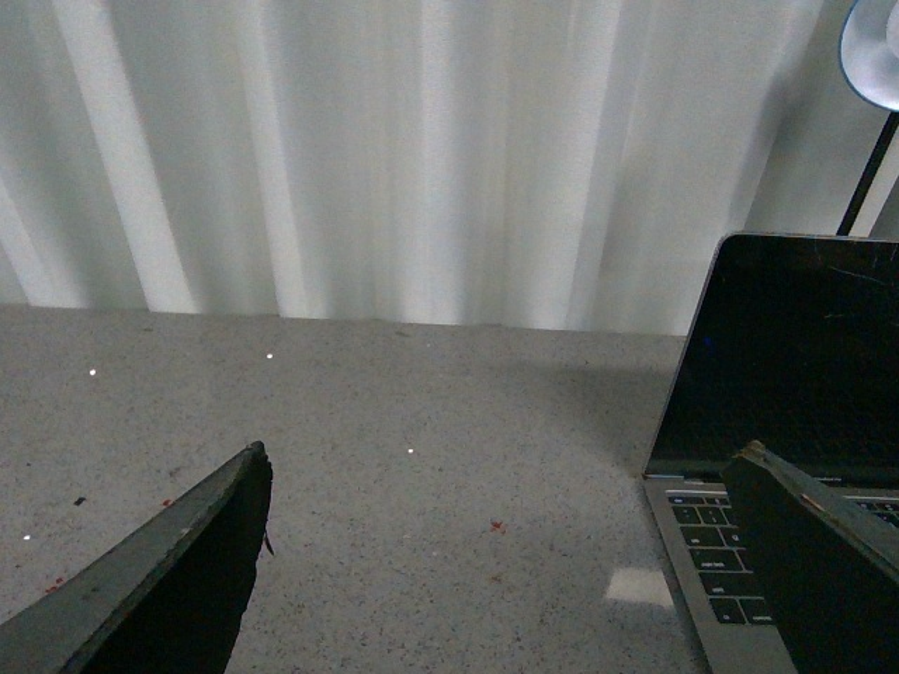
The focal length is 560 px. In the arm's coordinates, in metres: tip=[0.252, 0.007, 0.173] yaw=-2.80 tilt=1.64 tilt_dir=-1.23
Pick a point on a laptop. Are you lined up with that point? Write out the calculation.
Laptop: pixel (788, 365)
Where the gripper would land if lowered straight down: below the image
Gap right in the image ≈ 0.221 m
Gap up in the image ≈ 0.244 m
Image right, in the arm's axes = (cos(yaw), sin(yaw)) = (cos(-2.80), sin(-2.80)) = (-0.942, -0.335)
Image up, in the arm's axes = (-sin(yaw), cos(yaw)) = (0.335, -0.942)
Move = gap right * image right + gap up * image up = 0.221 * (-0.942, -0.335) + 0.244 * (0.335, -0.942) = (-0.126, -0.304) m
New position = tip + move = (0.252, 0.007) + (-0.126, -0.304) = (0.126, -0.297) m
Distance to move = sqrt((-0.126)^2 + (-0.304)^2) = 0.329 m
Lined up (within 0.02 m)? 0.329 >= 0.02, so no
